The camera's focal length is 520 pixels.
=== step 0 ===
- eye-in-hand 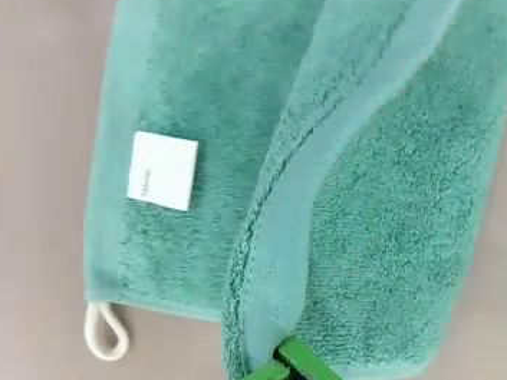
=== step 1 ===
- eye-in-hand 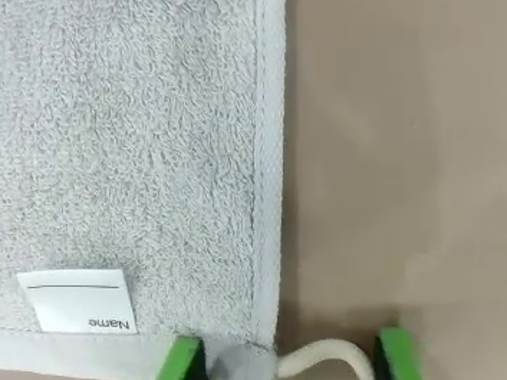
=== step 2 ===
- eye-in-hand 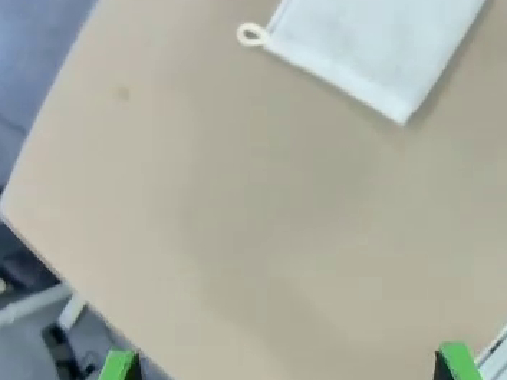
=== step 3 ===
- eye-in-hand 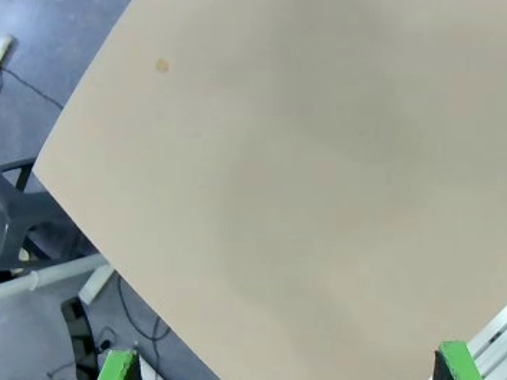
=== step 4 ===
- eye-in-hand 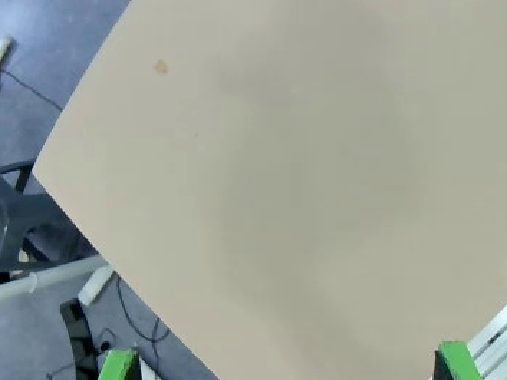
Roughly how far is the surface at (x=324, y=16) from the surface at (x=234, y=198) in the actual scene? Approx. 23.7 cm.
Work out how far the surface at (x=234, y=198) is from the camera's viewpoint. Approx. 62.3 cm.
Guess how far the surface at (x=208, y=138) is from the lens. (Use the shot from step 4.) Approx. 63.2 cm.
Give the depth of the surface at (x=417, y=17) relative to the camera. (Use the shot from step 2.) Approx. 48.6 cm.
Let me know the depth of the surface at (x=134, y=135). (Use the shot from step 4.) Approx. 67.5 cm.
